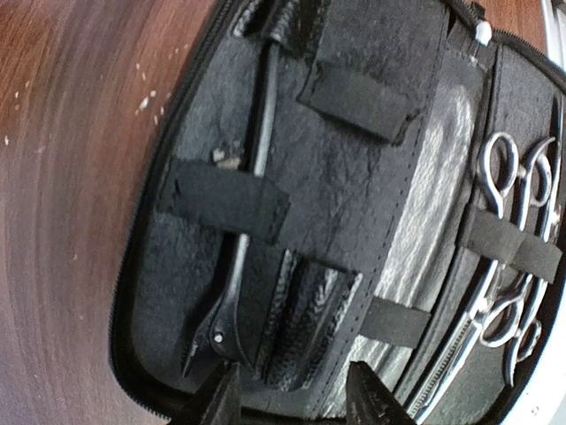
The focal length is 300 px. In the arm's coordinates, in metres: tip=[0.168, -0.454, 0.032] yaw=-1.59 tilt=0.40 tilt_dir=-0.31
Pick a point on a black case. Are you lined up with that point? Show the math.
Black case: pixel (376, 174)
Going straight down, the gripper lands at: (290, 361)
Gap right in the image ≈ 0.031 m
Gap up in the image ≈ 0.070 m
Image right, in the arm's axes = (cos(yaw), sin(yaw)) = (cos(-1.59), sin(-1.59)) = (-0.019, -1.000)
Image up, in the arm's axes = (-sin(yaw), cos(yaw)) = (1.000, -0.019)
Move = gap right · image right + gap up · image up = 0.031 · (-0.019, -1.000) + 0.070 · (1.000, -0.019) = (0.069, -0.032) m
Goal = tip + move = (0.168, -0.454) + (0.069, -0.032) = (0.237, -0.486) m
Distance to move = √(0.069² + (-0.032)²) = 0.076 m
Lined up (within 0.02 m)? 0.076 ≥ 0.02, so no
